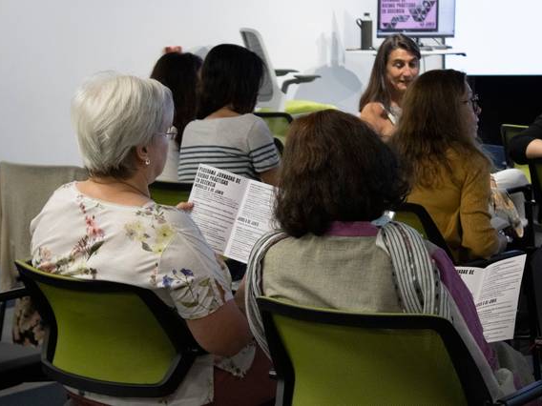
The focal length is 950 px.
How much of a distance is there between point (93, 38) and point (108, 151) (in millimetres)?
4674

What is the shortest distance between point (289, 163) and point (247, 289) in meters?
0.29

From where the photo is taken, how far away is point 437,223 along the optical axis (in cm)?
326

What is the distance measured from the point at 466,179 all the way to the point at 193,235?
138 cm

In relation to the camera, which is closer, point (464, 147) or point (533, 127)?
point (464, 147)

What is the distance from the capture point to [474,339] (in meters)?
1.94

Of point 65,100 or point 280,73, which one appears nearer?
point 65,100

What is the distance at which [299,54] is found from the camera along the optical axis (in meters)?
8.84

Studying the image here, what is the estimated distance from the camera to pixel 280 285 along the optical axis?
197 centimetres

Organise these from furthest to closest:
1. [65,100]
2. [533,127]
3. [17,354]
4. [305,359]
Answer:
[65,100], [533,127], [17,354], [305,359]

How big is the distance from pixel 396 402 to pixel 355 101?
7814mm

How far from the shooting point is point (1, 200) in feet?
12.1

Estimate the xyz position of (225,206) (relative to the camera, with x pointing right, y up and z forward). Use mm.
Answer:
(-127, -9, 2646)

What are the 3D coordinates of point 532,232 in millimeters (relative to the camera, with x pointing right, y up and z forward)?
(1176, -131, 4248)

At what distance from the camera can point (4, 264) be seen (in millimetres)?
3621

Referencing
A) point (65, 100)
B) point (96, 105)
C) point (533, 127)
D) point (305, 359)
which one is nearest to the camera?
point (305, 359)

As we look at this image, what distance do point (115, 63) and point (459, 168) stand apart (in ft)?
13.8

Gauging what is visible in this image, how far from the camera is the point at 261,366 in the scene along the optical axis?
7.66 feet

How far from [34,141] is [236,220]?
3.99 metres

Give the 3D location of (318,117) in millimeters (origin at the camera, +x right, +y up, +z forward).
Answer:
(100, 181, 2010)

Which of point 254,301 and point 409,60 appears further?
point 409,60

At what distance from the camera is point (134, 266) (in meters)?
2.07

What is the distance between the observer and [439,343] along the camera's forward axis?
5.52 feet
